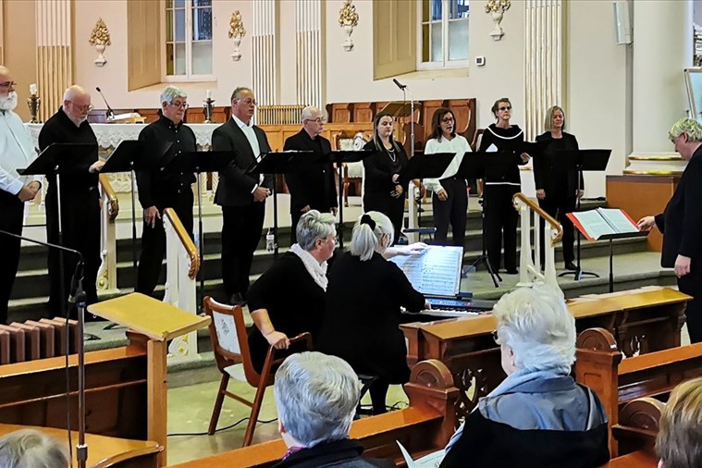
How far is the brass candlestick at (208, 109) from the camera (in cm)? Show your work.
Opposite edges: (209, 96), (206, 123)
Actual span: about 30.0 cm
Span in pixels = sqrt((209 - 206)^2 + (123 - 96)^2) = 27 px
Focal length: about 990 px
Distance = focal length * actual span / span in pixels = 990 * 30.0 / 27 = 1100.0 cm
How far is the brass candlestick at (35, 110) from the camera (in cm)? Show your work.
Opposite edges: (34, 94), (34, 123)
Actual span: about 30.7 cm
Span in pixels = 123 - 94 = 29 px
Distance = focal length * actual span / span in pixels = 990 * 30.7 / 29 = 1048.0 cm
